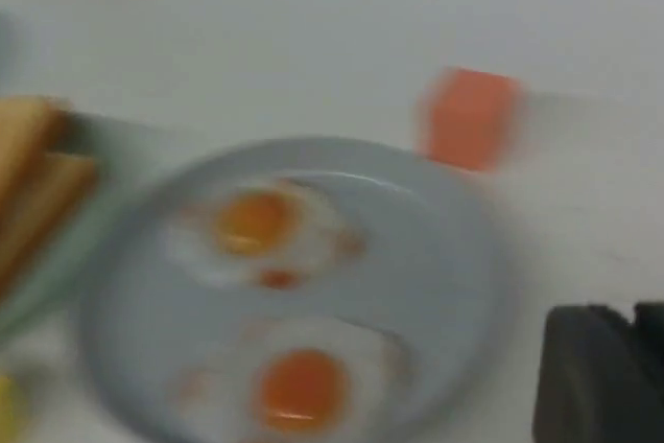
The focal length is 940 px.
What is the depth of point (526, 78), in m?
0.519
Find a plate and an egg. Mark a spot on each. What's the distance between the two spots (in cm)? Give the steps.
Plate: at (415, 290), depth ≈ 41.2 cm
Egg: at (285, 400), depth ≈ 37.0 cm
Gap across the image ≈ 6.9 cm
Depth gap = 41.2 − 37.0 = 4.2 cm
Straight-line distance = √(gap across the image² + depth gap²) = √(6.9² + 4.2²) = 8.1 cm
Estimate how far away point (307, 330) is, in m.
0.397
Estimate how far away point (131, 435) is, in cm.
36.1
